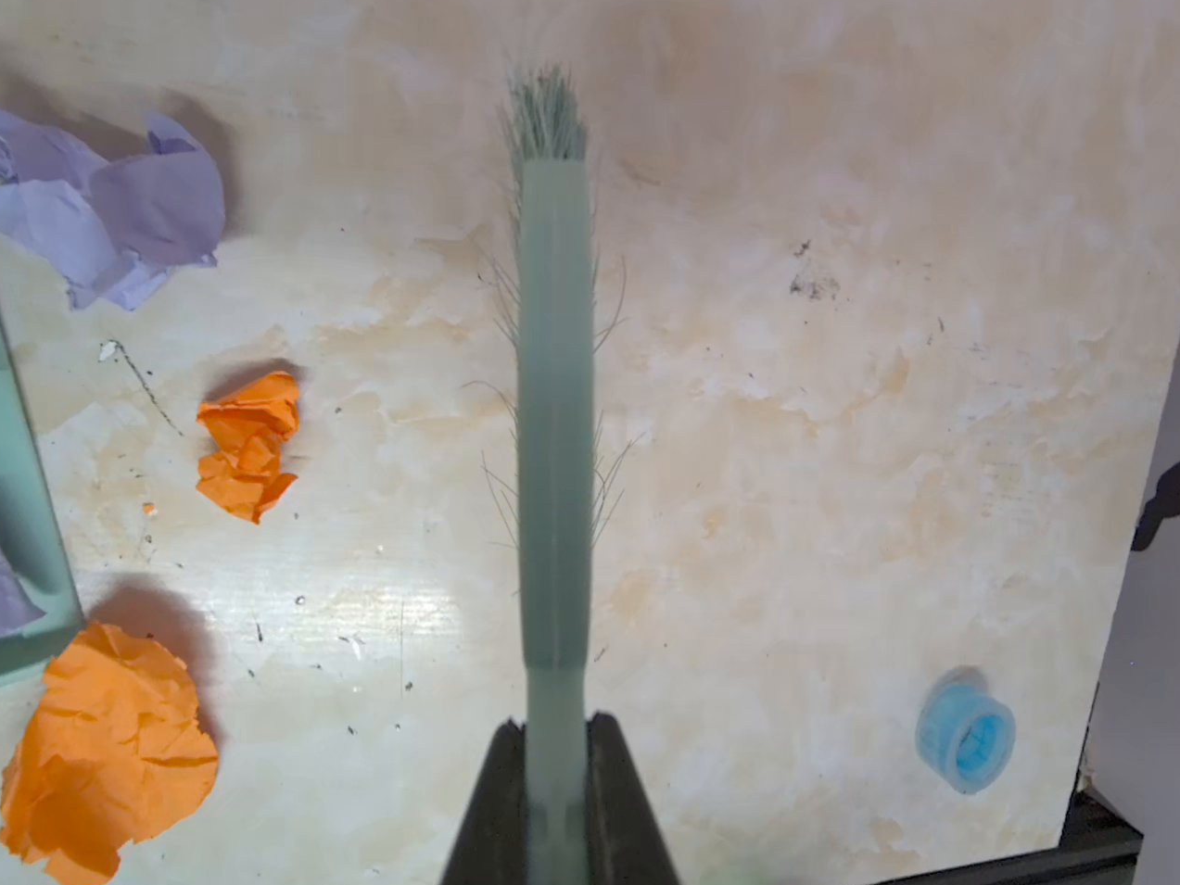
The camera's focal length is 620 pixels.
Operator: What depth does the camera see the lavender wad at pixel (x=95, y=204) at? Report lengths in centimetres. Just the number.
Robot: 17
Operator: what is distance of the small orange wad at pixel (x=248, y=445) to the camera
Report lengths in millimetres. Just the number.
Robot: 205
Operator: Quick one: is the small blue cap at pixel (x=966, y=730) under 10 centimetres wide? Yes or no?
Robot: yes
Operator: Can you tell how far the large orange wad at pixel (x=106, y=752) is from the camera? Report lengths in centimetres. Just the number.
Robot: 20
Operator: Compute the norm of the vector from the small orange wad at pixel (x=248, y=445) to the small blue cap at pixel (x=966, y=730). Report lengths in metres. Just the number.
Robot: 0.37
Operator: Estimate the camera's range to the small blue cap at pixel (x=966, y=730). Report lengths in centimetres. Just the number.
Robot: 33
